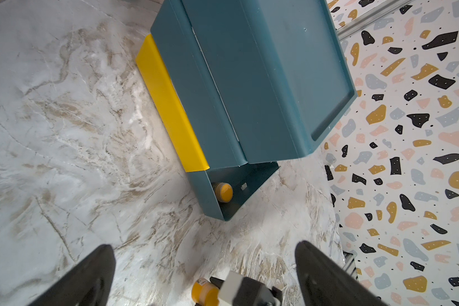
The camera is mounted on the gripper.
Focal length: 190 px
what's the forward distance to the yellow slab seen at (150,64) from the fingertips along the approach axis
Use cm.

The yellow slab seen at (150,64) is 24.1 cm ahead.

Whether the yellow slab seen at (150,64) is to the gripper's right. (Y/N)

N

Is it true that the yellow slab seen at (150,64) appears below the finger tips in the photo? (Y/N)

N.

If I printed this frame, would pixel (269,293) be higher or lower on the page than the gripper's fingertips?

Pixel (269,293) is lower in the frame.

